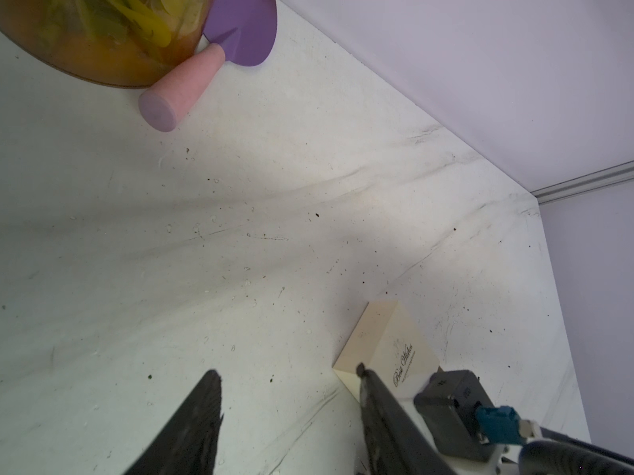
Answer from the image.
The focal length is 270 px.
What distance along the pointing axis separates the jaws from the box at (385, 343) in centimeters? 10.3 cm
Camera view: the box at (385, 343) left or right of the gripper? right
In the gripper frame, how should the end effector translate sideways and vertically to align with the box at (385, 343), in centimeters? right by 7.9 cm; down by 9.5 cm
